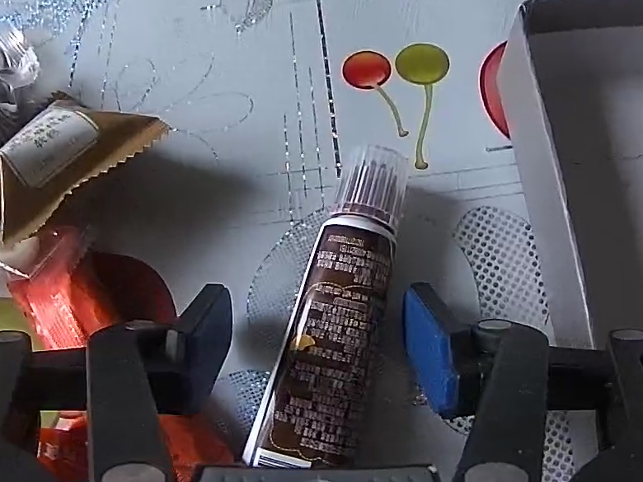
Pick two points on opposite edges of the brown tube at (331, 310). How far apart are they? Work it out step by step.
Physical span ≈ 2.4 cm
Edges: (296, 298), (380, 327)
Span in the image = √((380 - 296)² + (327 - 298)²) = 89 px
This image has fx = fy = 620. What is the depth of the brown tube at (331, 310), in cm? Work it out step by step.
Depth = focal length × physical span / span in the image = 620 × 2.4 / 89 = 16.7 cm
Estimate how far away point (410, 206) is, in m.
0.19
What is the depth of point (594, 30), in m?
0.18
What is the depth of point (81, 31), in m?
0.25
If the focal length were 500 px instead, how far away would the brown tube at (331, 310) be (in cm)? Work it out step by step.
Depth = focal length × physical span / span in the image = 500 × 2.4 / 89 = 13.5 cm
